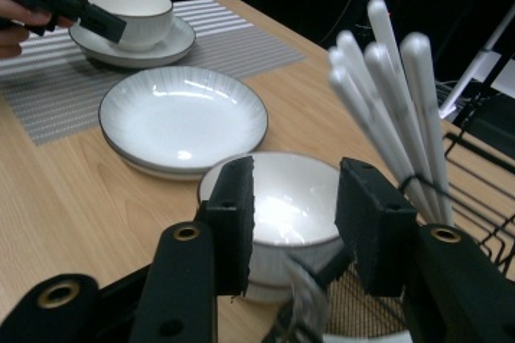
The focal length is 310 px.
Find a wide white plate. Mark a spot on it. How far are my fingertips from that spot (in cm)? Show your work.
Where the fingertips would meet: at (289, 188), depth: about 11.2 cm
Wide white plate: at (183, 116), depth: about 38.5 cm
Ahead = object depth - fingertip depth = 38.5 - 11.2 = 27.3 cm
Right of the fingertips: about -10.8 cm
Down from the fingertips: about -7.2 cm
Total distance = sqrt(ahead^2 + right^2 + down^2) = sqrt(27.3^2 + (-10.8)^2 + (-7.2)^2) = 30.2 cm
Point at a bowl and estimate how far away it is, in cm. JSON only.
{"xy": [296, 179], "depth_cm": 25.4}
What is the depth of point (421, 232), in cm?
6.9
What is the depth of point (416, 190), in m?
0.166
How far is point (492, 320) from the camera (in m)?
0.047
